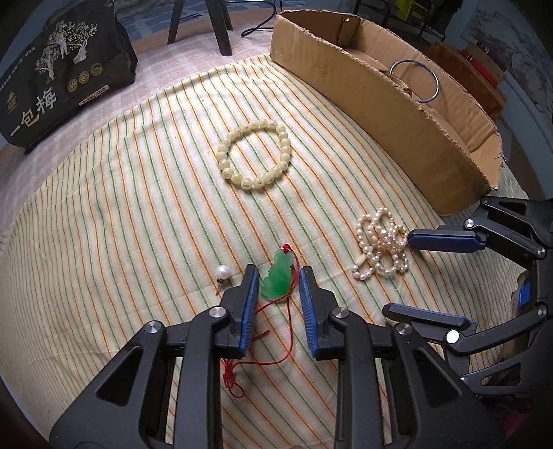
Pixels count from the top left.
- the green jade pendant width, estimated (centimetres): 1.5
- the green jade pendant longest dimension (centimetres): 3.1
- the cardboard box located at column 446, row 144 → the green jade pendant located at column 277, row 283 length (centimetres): 14.5
